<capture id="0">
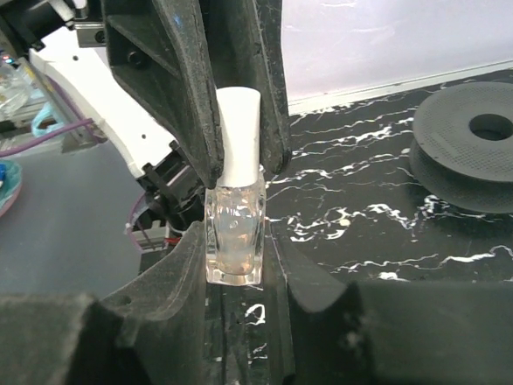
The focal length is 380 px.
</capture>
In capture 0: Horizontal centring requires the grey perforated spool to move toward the left.
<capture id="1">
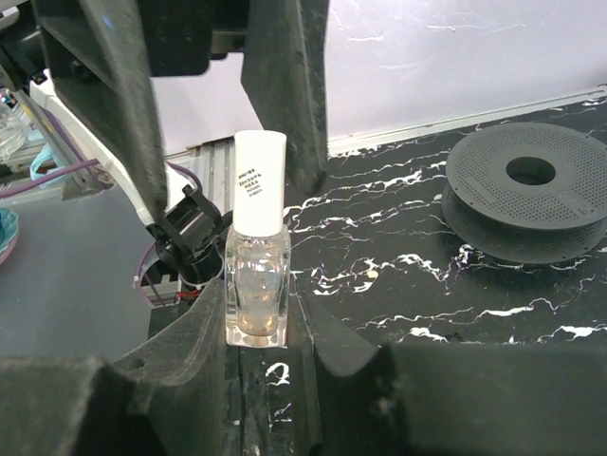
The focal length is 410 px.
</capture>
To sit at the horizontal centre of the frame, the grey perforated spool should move left.
